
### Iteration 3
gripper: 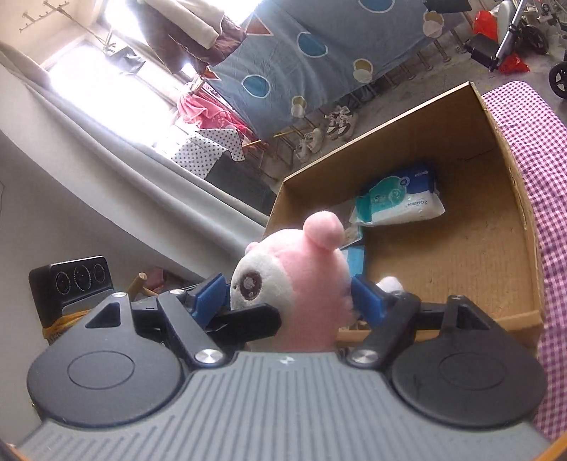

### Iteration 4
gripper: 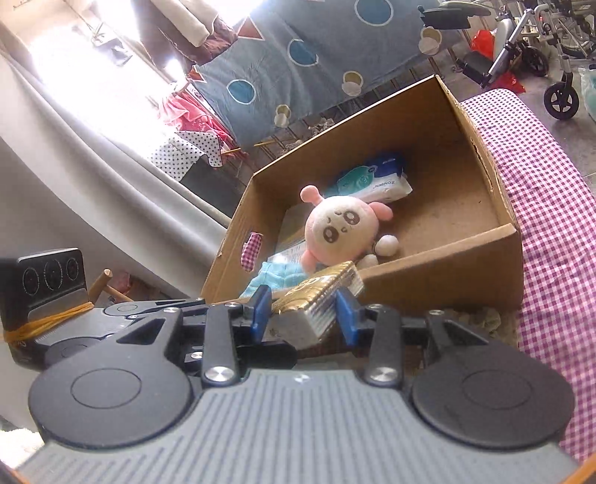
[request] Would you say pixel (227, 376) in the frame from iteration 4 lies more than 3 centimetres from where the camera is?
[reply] yes
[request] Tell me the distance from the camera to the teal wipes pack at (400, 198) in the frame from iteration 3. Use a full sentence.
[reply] Measured from the camera, the teal wipes pack at (400, 198) in the frame from iteration 3 is 35.1 centimetres away.
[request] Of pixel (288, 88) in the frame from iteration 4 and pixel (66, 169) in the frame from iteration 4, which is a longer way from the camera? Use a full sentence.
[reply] Between pixel (66, 169) in the frame from iteration 4 and pixel (288, 88) in the frame from iteration 4, the one that lies farther from the camera is pixel (288, 88) in the frame from iteration 4.
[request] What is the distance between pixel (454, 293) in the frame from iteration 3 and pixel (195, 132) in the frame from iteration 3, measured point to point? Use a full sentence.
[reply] The 3D distance between pixel (454, 293) in the frame from iteration 3 and pixel (195, 132) in the frame from iteration 3 comes to 184.6 centimetres.
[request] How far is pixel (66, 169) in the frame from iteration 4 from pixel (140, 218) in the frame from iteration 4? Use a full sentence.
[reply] Pixel (140, 218) in the frame from iteration 4 lies at a distance from pixel (66, 169) in the frame from iteration 4 of about 48.6 centimetres.
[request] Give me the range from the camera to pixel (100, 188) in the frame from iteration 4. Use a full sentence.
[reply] Pixel (100, 188) in the frame from iteration 4 appears at a camera distance of 109.8 centimetres.
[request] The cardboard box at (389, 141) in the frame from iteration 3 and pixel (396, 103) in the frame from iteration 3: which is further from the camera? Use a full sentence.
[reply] Between the cardboard box at (389, 141) in the frame from iteration 3 and pixel (396, 103) in the frame from iteration 3, the one lying at greater depth is pixel (396, 103) in the frame from iteration 3.
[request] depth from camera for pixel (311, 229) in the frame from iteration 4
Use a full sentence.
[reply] Pixel (311, 229) in the frame from iteration 4 appears at a camera distance of 36.6 centimetres.
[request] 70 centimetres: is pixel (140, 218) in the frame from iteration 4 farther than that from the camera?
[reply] yes
